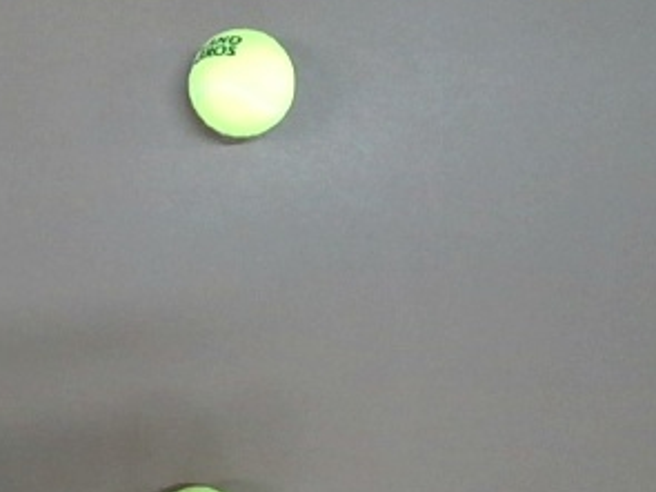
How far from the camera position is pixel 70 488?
564mm

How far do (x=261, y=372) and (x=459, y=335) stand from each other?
0.138 m

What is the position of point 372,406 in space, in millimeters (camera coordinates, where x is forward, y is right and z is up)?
(595, 29, -109)

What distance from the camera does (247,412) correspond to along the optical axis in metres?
0.581

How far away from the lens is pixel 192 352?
57.4 centimetres

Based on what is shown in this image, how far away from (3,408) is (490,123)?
0.381 meters

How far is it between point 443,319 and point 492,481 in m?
0.119

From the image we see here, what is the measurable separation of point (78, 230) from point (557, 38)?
34.7cm

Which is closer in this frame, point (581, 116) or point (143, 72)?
point (143, 72)

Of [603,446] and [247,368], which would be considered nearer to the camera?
[247,368]

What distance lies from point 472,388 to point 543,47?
0.774 feet

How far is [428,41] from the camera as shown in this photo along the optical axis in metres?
0.592

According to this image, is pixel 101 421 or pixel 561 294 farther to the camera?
pixel 561 294

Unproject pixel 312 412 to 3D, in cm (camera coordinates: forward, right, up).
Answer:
(58.8, -1.2, -11.4)

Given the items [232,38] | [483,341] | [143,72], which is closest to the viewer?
[232,38]

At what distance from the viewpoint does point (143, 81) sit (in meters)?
0.562

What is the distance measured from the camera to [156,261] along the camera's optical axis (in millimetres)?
568

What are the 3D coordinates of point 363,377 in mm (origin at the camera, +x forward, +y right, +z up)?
(593, 23, -89)

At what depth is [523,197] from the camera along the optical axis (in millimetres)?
606

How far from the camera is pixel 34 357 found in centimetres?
55.7

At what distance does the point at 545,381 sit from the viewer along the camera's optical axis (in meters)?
0.613

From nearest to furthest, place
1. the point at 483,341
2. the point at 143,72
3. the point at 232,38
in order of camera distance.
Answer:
1. the point at 232,38
2. the point at 143,72
3. the point at 483,341

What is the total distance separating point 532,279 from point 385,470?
16.5cm
